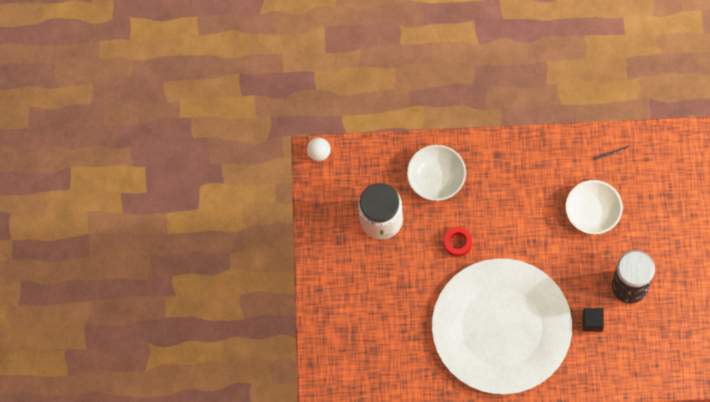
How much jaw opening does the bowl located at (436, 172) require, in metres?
0.10
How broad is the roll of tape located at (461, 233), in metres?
0.05
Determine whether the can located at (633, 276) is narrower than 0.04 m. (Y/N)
N
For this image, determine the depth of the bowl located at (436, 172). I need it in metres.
3.66
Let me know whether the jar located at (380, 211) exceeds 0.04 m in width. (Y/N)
Y
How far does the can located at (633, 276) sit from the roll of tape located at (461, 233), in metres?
0.33
